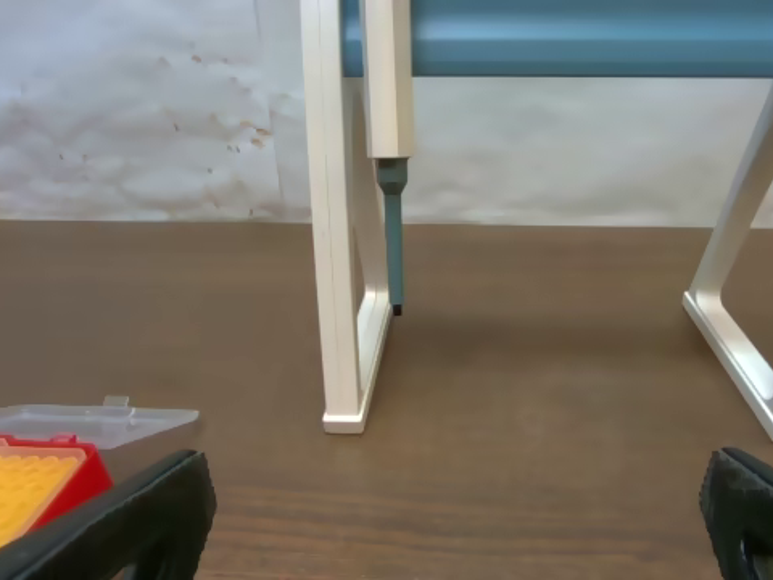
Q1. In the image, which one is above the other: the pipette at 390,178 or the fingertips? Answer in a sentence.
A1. In the image, the pipette at 390,178 is above the fingertips.

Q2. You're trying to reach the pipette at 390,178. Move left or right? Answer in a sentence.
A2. With respect to the fingers, the pipette at 390,178 is located on the left.

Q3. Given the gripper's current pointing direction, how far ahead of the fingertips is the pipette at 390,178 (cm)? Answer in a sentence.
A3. The fingertips would draw level with the pipette at 390,178 after a forward move of 19.4 centimetres.

